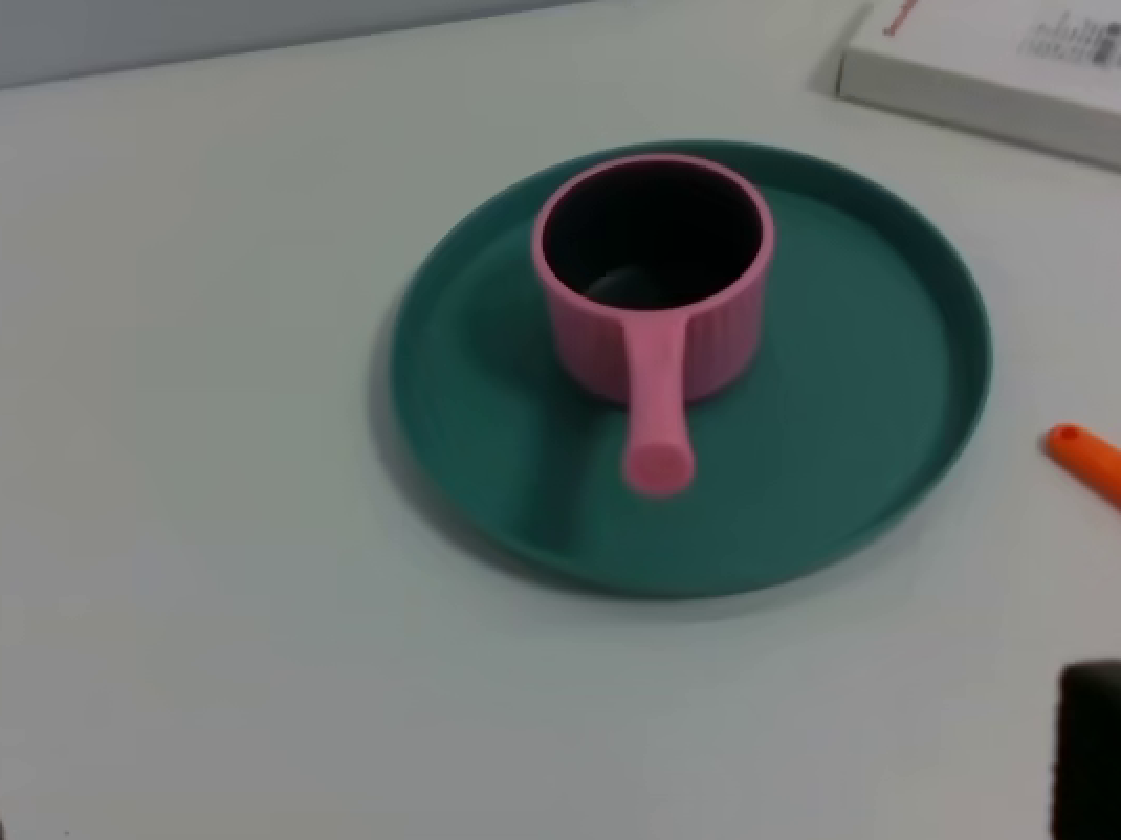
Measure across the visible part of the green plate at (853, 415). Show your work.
Physical size ≈ 22.6 cm
Opposite edges: (392, 369), (990, 369)
Apparent size = 990 - 392 = 598 px
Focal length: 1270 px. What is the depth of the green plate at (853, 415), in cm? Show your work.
Depth = focal length · physical size / apparent size = 1270 · 22.6 / 598 = 48.0 cm
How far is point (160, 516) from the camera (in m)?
0.48
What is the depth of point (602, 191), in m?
0.50
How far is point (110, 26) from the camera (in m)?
0.65
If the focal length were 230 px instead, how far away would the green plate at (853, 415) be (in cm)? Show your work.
Depth = focal length · physical size / apparent size = 230 · 22.6 / 598 = 8.7 cm
